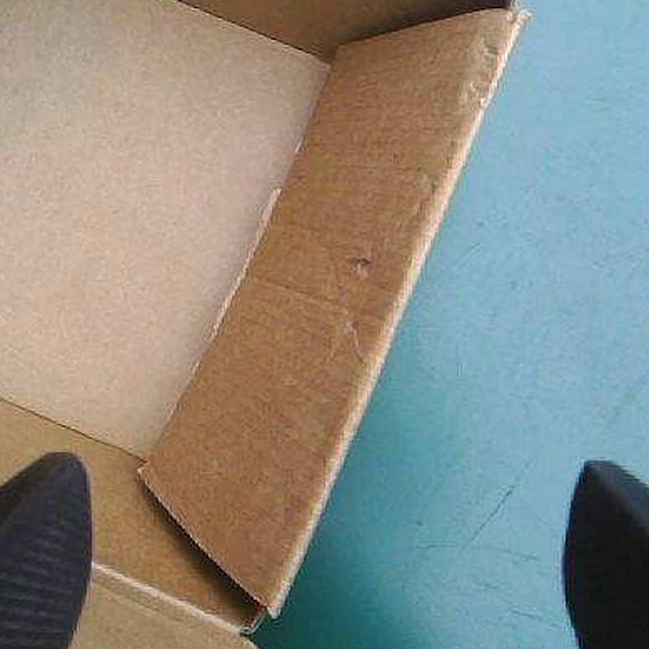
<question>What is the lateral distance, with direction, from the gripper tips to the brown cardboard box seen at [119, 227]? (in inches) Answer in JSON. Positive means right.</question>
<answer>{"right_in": -3.3}</answer>
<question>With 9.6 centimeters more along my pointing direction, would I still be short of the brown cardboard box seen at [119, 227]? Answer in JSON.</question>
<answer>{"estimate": true}</answer>
